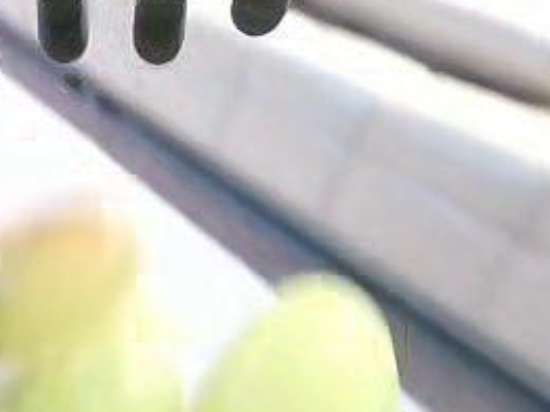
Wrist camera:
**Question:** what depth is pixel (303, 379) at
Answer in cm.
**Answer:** ~11.2 cm

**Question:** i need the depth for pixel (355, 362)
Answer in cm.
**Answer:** ~11.7 cm

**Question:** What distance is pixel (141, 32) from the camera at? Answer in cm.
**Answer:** ~18.8 cm

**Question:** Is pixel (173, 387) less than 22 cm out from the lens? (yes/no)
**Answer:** yes

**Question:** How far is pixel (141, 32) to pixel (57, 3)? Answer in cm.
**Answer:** ~2.5 cm

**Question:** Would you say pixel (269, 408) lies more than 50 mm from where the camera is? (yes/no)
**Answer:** yes

